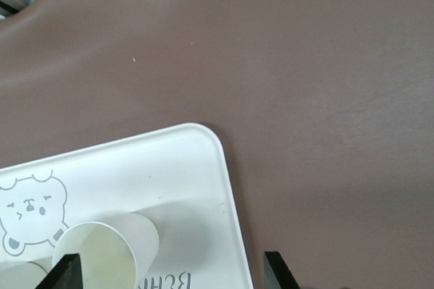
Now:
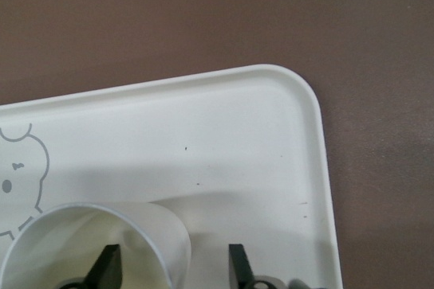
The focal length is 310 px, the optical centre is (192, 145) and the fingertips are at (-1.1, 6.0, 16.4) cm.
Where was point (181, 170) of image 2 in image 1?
[148, 190]
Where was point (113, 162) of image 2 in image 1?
[106, 189]
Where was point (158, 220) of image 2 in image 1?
[132, 223]
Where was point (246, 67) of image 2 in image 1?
[178, 125]
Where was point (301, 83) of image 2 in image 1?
[211, 134]
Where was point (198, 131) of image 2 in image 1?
[155, 166]
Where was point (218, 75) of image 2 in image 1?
[161, 131]
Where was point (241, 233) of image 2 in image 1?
[188, 225]
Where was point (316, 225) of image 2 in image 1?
[229, 216]
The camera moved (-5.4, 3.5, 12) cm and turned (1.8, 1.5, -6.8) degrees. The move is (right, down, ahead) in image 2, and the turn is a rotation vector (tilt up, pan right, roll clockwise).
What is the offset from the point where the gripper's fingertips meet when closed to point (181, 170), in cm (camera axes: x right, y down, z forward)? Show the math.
Same point in image 1: (148, 190)
Lens distortion: small
Corrected for the turn = (148, 190) rotated by (-1.8, -1.5, 6.8) degrees = (134, 194)
Parallax in x = 134 − 181 = -47 px
Pixels from centre = 134 − 192 = -58 px
Depth = (focal length × move right − pixels from centre × move ahead) / parallax = (310 × (-5.4) − (-58) × 12) / (-47) = (-1674 − (-696)) / (-47) = -978 / (-47) = 20.8 cm
Right of the camera = (x − centre x) × depth / focal length = (181 − 192) × 20.8 / 310 = -0.7 cm
Down from the camera = (y − centre y) × depth / focal length = (170 − 145) × 20.8 / 310 = 1.7 cm
From the fingertips = (right, down, depth) − fingertips = (-0.7, 1.7, 20.8) − (-1.1, 6.0, 16.4) = (0.4, -4.3, 4.4) cm
If I closed now, would that point be between the fingertips? no
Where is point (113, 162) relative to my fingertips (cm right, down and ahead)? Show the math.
Same point in image 1: (106, 189)
Lens distortion: small
Corrected for the turn = (106, 189) rotated by (-1.8, -1.5, 6.8) degrees = (92, 188)
Parallax in y = 188 − 162 = 26 px
Pixels from centre = 188 − 145 = 43 px
Depth = (focal length × move down − pixels from centre × move ahead) / parallax = (310 × 3.5 − 43 × 12) / 26 = (1085 − 516) / 26 = 569 / 26 = 21.9 cm
Right of the camera = (x − centre x) × depth / focal length = (113 − 192) × 21.9 / 310 = -5.6 cm
Down from the camera = (y − centre y) × depth / focal length = (162 − 145) × 21.9 / 310 = 1.2 cm
From the fingertips = (right, down, depth) − fingertips = (-5.6, 1.2, 21.9) − (-1.1, 6.0, 16.4) = (-4.5, -4.8, 5.5) cm
If I closed now, would that point be between the fingertips? no
